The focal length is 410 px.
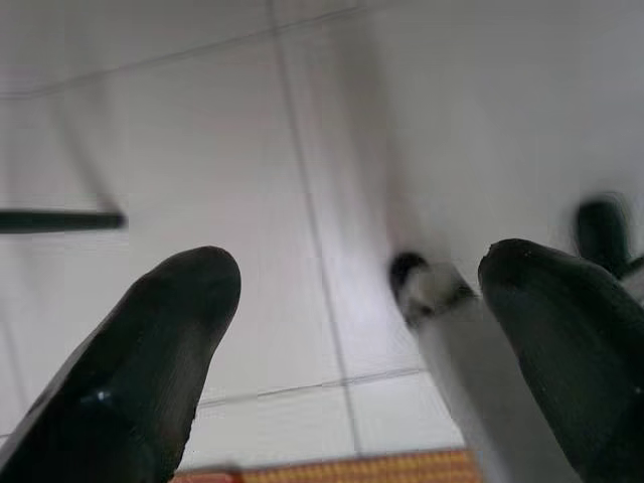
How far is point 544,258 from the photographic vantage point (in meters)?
0.08

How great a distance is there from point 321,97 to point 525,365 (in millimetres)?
578

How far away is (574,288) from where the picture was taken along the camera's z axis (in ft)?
0.23

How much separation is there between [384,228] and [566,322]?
0.55 meters

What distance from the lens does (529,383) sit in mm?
83

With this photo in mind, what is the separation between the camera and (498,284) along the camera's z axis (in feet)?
0.30

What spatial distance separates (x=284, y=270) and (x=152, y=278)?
1.796 ft

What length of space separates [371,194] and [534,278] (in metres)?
0.54

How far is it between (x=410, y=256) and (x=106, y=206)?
48.3 cm

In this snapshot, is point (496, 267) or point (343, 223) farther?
point (343, 223)

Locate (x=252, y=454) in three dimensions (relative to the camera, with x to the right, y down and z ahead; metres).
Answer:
(-0.117, 0.346, 0.659)

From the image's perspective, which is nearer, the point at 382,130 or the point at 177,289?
the point at 177,289

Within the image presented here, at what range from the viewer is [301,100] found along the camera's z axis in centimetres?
61.1

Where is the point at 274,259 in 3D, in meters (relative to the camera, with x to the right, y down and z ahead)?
(-0.077, 0.029, 0.623)

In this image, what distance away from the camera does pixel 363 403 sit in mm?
652

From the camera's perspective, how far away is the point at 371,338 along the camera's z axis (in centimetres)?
61.7

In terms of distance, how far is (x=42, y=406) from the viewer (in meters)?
0.06

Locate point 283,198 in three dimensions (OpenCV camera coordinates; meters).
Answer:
(-0.063, -0.062, 0.618)

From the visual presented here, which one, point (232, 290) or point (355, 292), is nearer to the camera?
point (232, 290)

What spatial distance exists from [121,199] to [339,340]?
40.8 centimetres

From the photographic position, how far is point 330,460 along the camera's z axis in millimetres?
650
